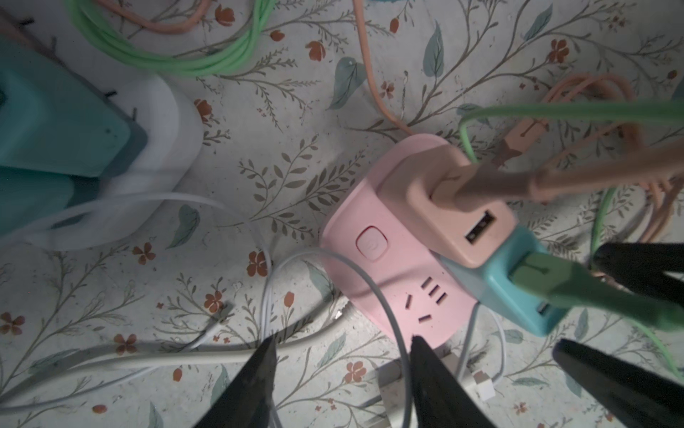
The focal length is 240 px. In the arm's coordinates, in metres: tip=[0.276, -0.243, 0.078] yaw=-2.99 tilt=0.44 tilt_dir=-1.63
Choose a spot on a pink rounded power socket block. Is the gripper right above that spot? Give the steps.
Pink rounded power socket block: at (364, 232)
Where the gripper would land: (329, 291)
Gap right in the image ≈ 0.016 m
Gap up in the image ≈ 0.040 m
Image right, in the arm's axes = (cos(yaw), sin(yaw)) = (cos(-2.99), sin(-2.99)) = (-0.989, -0.151)
Image up, in the arm's axes = (-sin(yaw), cos(yaw)) = (0.151, -0.989)
Move = gap right × image right + gap up × image up = 0.016 × (-0.989, -0.151) + 0.040 × (0.151, -0.989) = (-0.010, -0.042) m
New position = tip + move = (0.276, -0.243) + (-0.010, -0.042) = (0.266, -0.285) m
Length of the move = √((-0.010)² + (-0.042)²) = 0.043 m
Lined up (within 0.02 m)? 0.043 ≥ 0.02, so no
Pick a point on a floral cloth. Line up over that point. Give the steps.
Floral cloth: at (298, 132)
Where the gripper would land: (329, 291)
Gap right in the image ≈ -0.020 m
Gap up in the image ≈ 0.096 m
Image right, in the arm's axes = (cos(yaw), sin(yaw)) = (cos(-2.99), sin(-2.99)) = (-0.989, -0.151)
Image up, in the arm's axes = (-sin(yaw), cos(yaw)) = (0.151, -0.989)
Move = gap right × image right + gap up × image up = -0.020 × (-0.989, -0.151) + 0.096 × (0.151, -0.989) = (0.034, -0.092) m
New position = tip + move = (0.276, -0.243) + (0.034, -0.092) = (0.310, -0.335) m
Length of the move = √(0.034² + (-0.092)²) = 0.098 m
Lined up to begin with (within 0.02 m)? 0.098 ≥ 0.02, so no
